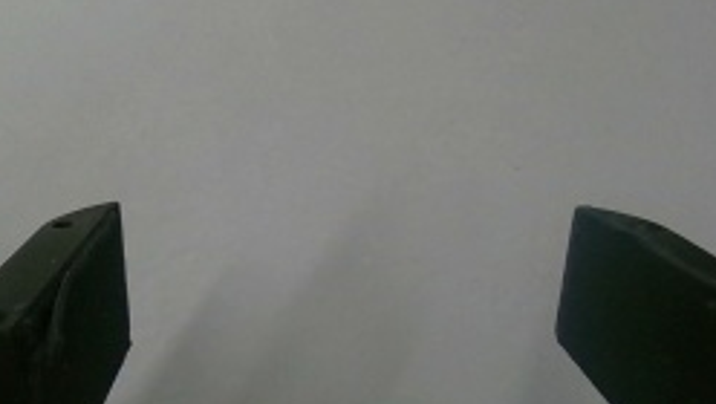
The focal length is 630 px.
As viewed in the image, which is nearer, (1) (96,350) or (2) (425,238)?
(1) (96,350)

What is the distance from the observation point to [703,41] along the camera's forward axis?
0.690ft

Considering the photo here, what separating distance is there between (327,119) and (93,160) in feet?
0.195

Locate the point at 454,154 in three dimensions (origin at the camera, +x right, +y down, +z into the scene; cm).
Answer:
(2.4, -1.2, 16.8)

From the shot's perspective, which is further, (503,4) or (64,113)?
(503,4)

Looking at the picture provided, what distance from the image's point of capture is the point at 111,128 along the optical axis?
14.9 centimetres

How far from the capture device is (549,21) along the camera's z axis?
0.201 meters

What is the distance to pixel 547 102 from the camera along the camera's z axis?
0.604 feet

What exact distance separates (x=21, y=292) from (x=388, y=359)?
0.087m

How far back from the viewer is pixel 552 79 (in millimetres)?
189

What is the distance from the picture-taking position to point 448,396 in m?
0.136

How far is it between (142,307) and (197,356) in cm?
1.6

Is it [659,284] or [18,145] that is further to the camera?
[18,145]

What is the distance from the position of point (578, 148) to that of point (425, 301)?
6.6cm

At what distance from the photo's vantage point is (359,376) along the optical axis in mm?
133

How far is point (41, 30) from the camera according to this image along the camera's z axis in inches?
6.25

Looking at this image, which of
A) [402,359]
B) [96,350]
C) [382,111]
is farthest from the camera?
[382,111]

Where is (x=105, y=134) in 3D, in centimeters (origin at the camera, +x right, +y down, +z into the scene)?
(-6.2, -1.7, 14.8)

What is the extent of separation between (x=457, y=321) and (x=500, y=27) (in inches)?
3.75

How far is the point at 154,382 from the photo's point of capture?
123 mm

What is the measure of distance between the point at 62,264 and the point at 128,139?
81 mm

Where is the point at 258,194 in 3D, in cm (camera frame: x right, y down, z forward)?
(-2.4, -0.2, 14.9)

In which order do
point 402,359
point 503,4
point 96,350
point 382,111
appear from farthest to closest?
1. point 503,4
2. point 382,111
3. point 402,359
4. point 96,350
